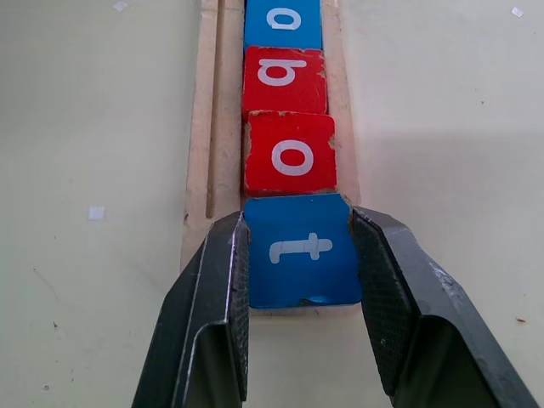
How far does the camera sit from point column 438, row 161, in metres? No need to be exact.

The depth is 0.13 m.

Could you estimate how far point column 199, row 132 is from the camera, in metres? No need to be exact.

0.12 m, roughly.

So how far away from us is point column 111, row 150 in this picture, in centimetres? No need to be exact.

About 12 cm.

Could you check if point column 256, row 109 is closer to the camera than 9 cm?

Nope

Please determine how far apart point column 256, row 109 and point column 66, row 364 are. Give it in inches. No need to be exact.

Estimated: 4 in.

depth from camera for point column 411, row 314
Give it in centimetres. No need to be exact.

It's about 6 cm away.

